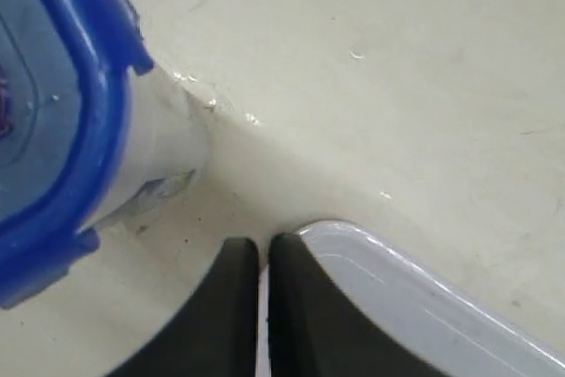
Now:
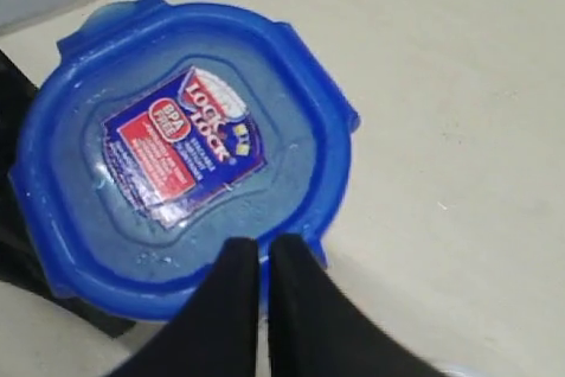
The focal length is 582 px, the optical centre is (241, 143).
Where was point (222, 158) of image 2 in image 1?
out of view
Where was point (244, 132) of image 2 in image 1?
out of view
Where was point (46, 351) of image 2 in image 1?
out of view
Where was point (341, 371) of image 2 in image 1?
on the gripper
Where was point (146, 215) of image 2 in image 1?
out of view
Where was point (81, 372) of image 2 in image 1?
out of view
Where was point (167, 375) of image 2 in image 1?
on the gripper
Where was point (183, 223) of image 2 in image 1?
out of view
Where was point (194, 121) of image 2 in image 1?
out of view
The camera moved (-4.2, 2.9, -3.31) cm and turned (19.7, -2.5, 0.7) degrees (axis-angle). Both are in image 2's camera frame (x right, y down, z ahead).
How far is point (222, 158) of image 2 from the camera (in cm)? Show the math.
In image 1: out of view, so can't triangulate
Estimated depth ≈ 13.7 cm
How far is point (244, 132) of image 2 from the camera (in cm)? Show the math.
In image 1: out of view, so can't triangulate
Estimated depth ≈ 13.9 cm
